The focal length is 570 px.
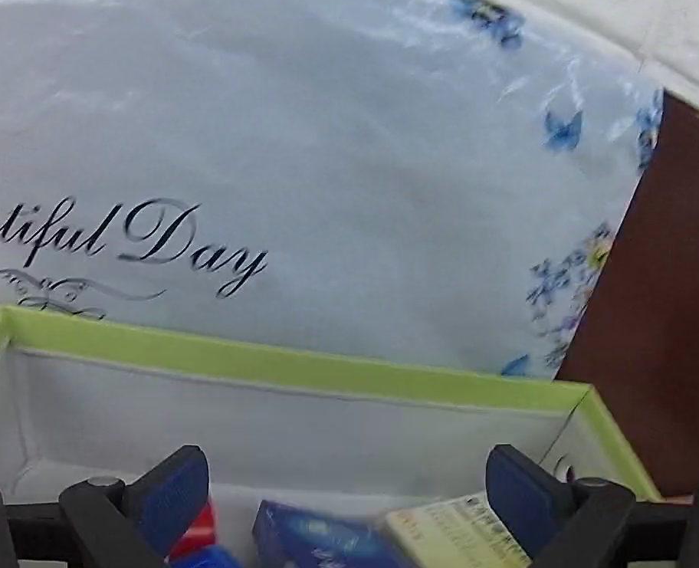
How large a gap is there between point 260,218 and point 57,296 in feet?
0.29

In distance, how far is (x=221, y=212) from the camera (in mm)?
204

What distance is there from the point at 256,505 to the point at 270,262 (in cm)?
12.1

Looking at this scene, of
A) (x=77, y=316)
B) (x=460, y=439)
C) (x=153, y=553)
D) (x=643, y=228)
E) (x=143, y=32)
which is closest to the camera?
(x=153, y=553)

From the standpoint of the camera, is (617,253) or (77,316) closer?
(77,316)

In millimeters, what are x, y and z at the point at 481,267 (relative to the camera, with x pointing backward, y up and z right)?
(-235, 7, 55)

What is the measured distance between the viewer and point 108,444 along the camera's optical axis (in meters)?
0.24

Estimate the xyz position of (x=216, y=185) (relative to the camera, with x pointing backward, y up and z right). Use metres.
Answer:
(-0.199, 0.036, -0.047)

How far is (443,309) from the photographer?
9.51 inches

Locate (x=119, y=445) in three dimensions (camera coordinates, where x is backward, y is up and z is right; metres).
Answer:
(-0.237, -0.073, -0.105)

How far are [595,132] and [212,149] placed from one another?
15.3 cm

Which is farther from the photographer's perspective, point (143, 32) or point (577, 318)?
point (577, 318)

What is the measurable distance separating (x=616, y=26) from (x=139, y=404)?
0.885ft

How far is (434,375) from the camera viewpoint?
0.25 metres

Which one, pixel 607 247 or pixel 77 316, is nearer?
pixel 77 316

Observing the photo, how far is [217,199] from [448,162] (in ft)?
0.29

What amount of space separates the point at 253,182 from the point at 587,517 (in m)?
0.16

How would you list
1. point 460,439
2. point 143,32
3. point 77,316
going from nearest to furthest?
point 143,32
point 77,316
point 460,439

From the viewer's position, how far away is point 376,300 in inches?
9.17

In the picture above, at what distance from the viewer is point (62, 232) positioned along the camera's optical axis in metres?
0.19

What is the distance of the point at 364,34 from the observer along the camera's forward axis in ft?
0.60

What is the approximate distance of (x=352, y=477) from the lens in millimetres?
270

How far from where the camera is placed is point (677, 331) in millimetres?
280
